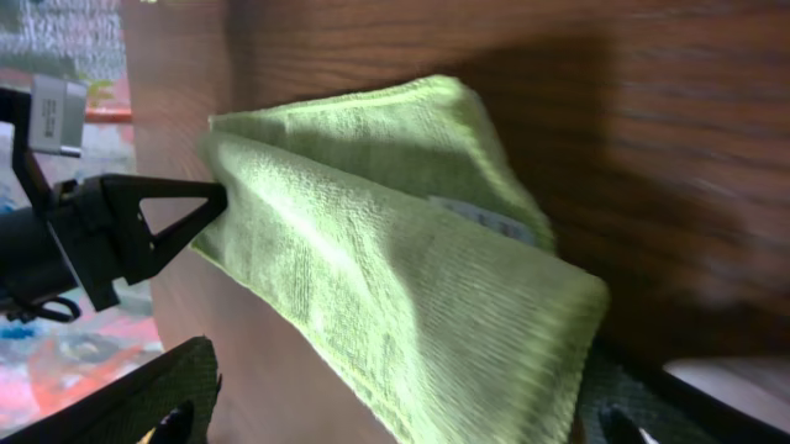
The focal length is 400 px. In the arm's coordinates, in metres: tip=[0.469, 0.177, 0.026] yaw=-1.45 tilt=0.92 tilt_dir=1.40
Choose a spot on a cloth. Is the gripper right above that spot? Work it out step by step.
Cloth: at (442, 310)
Spot straight below the gripper: (418, 355)
Gap right in the image ≈ 0.006 m
Gap up in the image ≈ 0.013 m
Image right, in the arm's axes = (cos(yaw), sin(yaw)) = (cos(-1.45), sin(-1.45)) = (0.121, -0.993)
Image up, in the arm's axes = (-sin(yaw), cos(yaw)) = (0.993, 0.121)
Move = gap right × image right + gap up × image up = 0.006 × (0.121, -0.993) + 0.013 × (0.993, 0.121) = (0.014, -0.004) m
Target = tip + move = (0.469, 0.177) + (0.014, -0.004) = (0.483, 0.173) m
Distance to move = √(0.014² + (-0.004)²) = 0.015 m
Lined up (within 0.02 m)? 0.015 < 0.02, so yes
